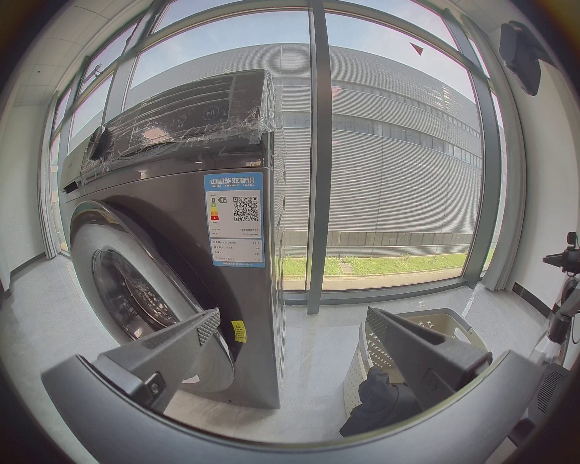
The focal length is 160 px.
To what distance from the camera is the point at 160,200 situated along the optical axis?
15.9cm

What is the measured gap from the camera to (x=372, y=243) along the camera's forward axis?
0.89m

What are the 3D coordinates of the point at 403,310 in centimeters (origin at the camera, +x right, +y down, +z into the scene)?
(72.7, 50.6, 80.5)

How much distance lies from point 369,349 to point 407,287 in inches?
31.44

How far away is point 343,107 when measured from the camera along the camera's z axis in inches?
26.17

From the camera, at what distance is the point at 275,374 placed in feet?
0.85

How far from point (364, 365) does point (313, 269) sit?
19.72 inches

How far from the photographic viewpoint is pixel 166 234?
17.3cm

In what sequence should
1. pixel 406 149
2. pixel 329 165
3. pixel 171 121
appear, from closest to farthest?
1. pixel 171 121
2. pixel 329 165
3. pixel 406 149

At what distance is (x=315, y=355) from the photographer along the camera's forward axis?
588 millimetres

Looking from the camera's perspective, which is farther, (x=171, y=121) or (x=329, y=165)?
(x=329, y=165)

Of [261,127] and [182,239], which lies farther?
[182,239]

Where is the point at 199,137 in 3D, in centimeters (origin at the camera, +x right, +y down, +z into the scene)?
(-9.4, -9.8, 13.4)

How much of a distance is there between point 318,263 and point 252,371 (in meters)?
0.56

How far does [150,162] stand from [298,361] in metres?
0.80

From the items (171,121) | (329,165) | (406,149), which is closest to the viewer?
(171,121)

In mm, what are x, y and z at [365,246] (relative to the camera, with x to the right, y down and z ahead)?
(458, 92, 894)

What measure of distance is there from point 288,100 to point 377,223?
84.4 centimetres

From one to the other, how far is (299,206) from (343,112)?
562mm

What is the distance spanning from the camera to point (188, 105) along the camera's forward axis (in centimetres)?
12.8

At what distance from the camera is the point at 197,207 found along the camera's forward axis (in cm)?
16.2

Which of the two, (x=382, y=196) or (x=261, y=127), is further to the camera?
(x=382, y=196)

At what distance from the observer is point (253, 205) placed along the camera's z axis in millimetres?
163
